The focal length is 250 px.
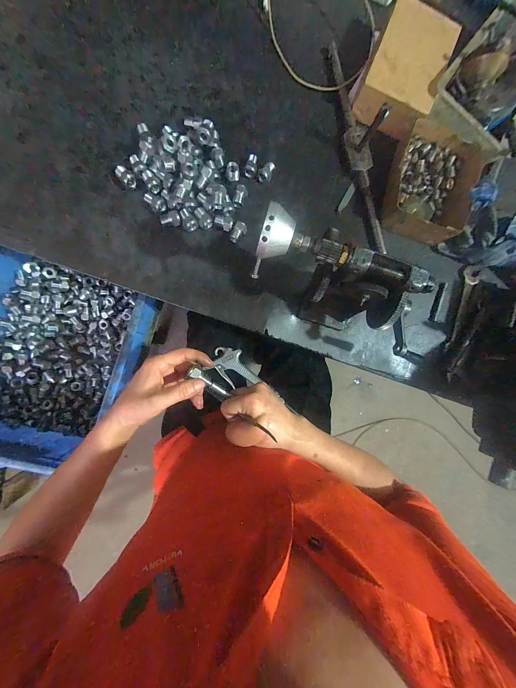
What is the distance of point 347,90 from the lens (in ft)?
1.477

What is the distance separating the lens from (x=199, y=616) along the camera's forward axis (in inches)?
6.41

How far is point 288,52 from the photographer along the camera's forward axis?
43.7 cm

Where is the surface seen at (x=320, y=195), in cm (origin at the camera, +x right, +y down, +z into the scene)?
(11.2, -26.5, 44.4)

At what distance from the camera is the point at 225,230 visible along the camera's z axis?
402mm

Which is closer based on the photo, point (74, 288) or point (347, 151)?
point (347, 151)

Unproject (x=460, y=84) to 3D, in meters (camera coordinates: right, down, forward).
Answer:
(0.344, -0.441, 0.424)

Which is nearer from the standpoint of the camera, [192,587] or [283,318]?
[192,587]

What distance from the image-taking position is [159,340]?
0.964 metres

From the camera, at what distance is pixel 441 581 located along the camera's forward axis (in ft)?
0.691

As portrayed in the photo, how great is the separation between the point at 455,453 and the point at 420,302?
1096mm

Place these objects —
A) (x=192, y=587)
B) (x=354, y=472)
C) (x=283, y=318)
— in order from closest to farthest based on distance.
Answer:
(x=192, y=587)
(x=354, y=472)
(x=283, y=318)

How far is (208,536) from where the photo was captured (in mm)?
220

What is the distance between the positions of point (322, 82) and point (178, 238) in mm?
386

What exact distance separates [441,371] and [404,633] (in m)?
0.426

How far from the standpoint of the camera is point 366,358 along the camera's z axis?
45.2 centimetres

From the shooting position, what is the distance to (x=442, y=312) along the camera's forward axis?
470mm

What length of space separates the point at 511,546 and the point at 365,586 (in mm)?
1702

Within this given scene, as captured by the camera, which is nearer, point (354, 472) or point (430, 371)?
point (354, 472)

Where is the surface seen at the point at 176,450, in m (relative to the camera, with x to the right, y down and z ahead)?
(-0.158, 0.204, 0.480)

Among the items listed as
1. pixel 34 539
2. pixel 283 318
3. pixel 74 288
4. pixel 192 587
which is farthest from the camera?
pixel 74 288

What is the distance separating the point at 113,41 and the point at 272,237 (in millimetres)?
488

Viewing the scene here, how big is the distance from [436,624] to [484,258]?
53.2 centimetres
